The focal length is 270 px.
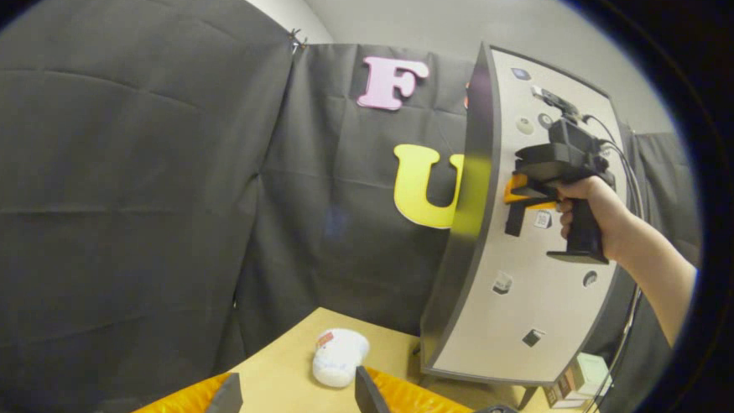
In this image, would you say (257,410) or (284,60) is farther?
(284,60)

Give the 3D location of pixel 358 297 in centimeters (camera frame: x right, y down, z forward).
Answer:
(-2.2, 40.3, 99.9)

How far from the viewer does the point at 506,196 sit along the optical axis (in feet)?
1.371

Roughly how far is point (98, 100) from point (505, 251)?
36.77 inches

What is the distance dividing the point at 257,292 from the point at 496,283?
989 millimetres

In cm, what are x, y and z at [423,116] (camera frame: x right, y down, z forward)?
(24.5, -41.5, 102.5)

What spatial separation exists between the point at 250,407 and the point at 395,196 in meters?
0.869

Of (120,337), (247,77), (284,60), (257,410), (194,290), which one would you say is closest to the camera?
(257,410)

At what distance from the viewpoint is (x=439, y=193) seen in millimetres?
977

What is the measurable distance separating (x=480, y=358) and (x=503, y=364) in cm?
7.2

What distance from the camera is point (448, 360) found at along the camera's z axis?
1.458 ft

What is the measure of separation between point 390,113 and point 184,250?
3.178 ft

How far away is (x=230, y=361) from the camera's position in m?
0.948

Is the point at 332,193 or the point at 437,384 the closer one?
the point at 437,384

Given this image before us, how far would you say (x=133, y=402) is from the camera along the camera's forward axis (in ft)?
1.250

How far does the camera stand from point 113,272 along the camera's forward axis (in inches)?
17.11

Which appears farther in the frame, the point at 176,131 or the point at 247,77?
the point at 247,77

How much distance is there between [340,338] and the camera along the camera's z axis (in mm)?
575

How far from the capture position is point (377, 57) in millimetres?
1088

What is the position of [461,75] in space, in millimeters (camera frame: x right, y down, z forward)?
(461, -659, 1014)

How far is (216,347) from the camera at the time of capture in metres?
0.836

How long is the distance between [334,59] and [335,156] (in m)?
0.596

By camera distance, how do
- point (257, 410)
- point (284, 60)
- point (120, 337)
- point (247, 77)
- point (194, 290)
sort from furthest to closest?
point (284, 60) > point (247, 77) > point (194, 290) > point (120, 337) > point (257, 410)
